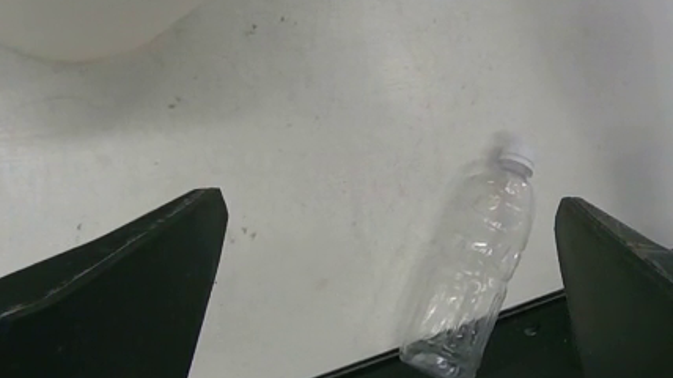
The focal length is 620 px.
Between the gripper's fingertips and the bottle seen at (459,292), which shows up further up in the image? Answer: In the image, the gripper's fingertips appear further up.
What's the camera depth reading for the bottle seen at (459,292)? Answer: Around 20.6 inches.
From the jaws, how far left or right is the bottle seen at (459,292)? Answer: From here, 1.8 inches right.
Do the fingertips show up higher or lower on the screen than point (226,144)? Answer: In the image, the fingertips appear lower than point (226,144).
